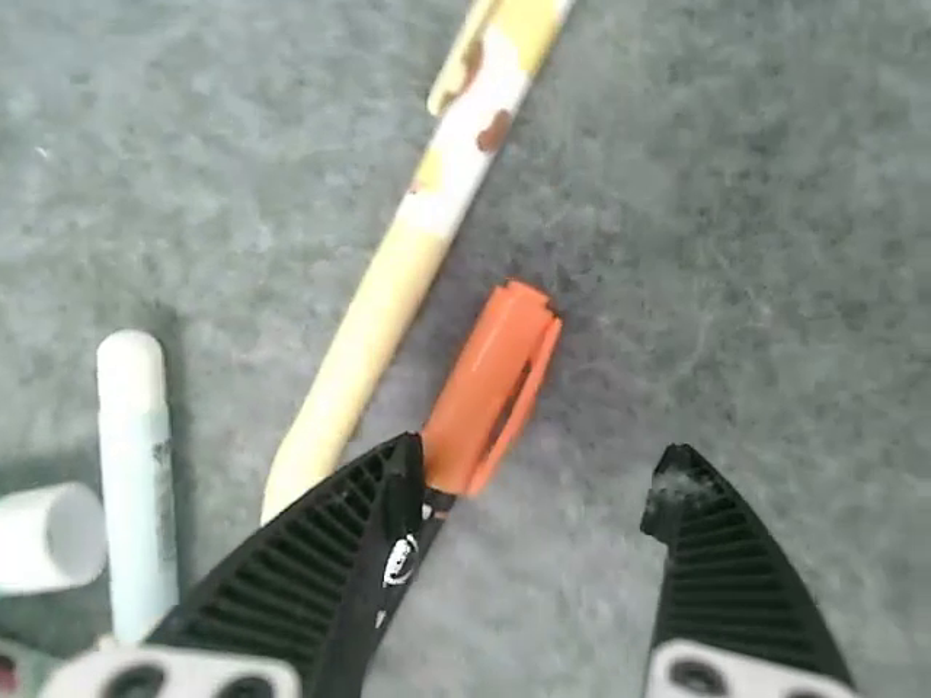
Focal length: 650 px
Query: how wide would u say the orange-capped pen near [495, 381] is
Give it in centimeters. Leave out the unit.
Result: 1.7
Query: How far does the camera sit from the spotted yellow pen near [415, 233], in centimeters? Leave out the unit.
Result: 12.3
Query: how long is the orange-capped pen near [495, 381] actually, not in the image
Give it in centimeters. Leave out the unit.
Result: 4.3
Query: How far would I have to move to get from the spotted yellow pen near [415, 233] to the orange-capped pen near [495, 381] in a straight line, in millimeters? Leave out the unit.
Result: 32
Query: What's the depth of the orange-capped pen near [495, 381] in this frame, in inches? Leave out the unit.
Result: 4.9
